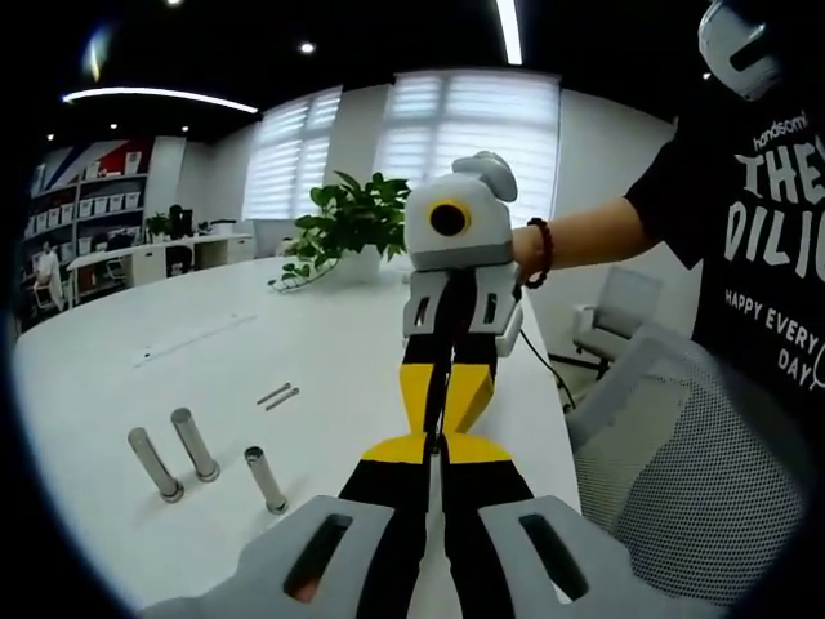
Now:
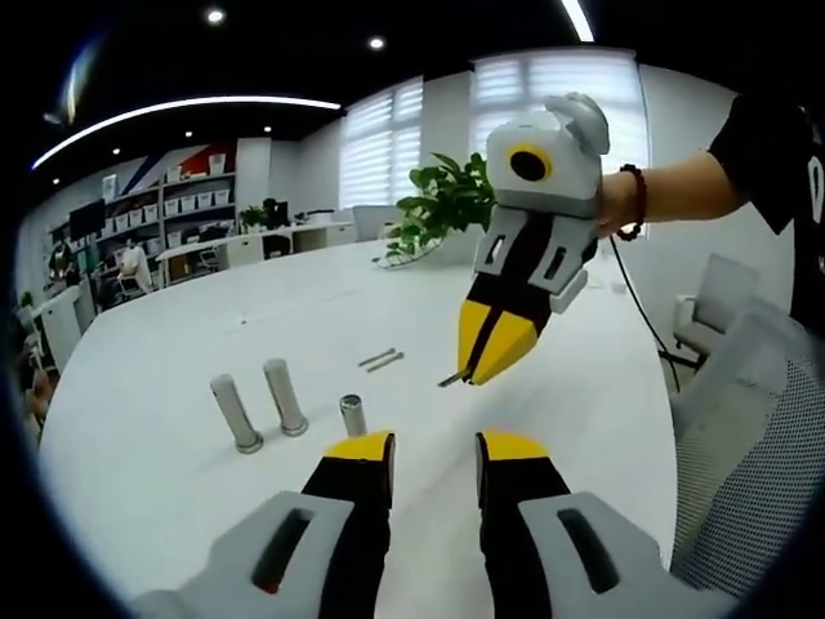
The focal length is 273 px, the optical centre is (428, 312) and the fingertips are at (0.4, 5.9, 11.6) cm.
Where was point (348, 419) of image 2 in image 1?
[256, 471]
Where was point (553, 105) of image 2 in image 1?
[464, 165]
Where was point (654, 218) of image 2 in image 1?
[561, 264]
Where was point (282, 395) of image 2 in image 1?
[192, 443]
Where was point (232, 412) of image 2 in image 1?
[150, 462]
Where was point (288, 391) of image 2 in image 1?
[196, 439]
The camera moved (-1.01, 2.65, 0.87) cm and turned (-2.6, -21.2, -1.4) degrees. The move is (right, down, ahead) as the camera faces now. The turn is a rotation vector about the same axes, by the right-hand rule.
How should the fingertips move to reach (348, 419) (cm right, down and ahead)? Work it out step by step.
Match in image 1: (256, 471)
Lens distortion: too large to triangulate
Depth ~ 15.1 cm
Right of the camera ~ -4.8 cm
Down from the camera ~ 6.5 cm
From the fingertips = (right, down, depth) - fingertips = (-4.8, 6.5, 15.1) - (0.4, 5.9, 11.6) = (-5.2, 0.6, 3.5) cm
Between the fingers? no
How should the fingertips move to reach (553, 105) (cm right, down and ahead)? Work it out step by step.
Match in image 1: (464, 165)
Lens distortion: too large to triangulate
Depth ~ 12.7 cm
Right of the camera ~ 8.2 cm
Down from the camera ~ -13.7 cm
From the fingertips = (right, down, depth) - fingertips = (8.2, -13.7, 12.7) - (0.4, 5.9, 11.6) = (7.8, -19.6, 1.1) cm
Between the fingers? no
